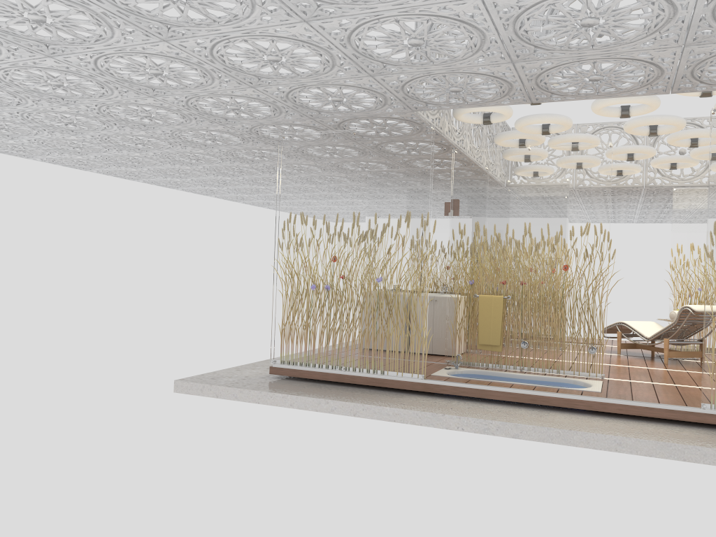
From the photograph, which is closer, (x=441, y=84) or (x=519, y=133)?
(x=441, y=84)

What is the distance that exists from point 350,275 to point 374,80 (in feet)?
6.85

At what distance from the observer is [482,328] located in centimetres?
726

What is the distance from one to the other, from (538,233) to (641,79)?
223 cm

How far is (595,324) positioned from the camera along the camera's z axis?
6867mm

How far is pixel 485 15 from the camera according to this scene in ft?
13.3

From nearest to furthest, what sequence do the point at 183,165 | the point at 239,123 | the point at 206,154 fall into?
the point at 239,123 → the point at 206,154 → the point at 183,165

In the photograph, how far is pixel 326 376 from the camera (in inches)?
266

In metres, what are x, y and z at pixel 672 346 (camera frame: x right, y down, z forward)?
(5.04, 1.25, 9.91)

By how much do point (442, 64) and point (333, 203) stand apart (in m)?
2.17

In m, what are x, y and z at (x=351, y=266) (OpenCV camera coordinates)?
(-0.07, -0.02, 6.66)

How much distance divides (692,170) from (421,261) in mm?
7248

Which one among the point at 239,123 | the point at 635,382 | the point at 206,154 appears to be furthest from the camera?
the point at 206,154

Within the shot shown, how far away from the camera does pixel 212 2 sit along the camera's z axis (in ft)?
13.4

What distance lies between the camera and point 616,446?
4.99 metres

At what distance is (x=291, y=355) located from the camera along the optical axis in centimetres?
692

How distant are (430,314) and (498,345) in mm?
1323

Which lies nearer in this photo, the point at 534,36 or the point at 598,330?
the point at 534,36

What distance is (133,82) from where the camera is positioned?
5.88 meters

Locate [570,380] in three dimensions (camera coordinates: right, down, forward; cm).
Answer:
(230, 121, 670)

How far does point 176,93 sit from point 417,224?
9.05 feet

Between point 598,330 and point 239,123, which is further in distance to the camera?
point 239,123

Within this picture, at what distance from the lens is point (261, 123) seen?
7336mm
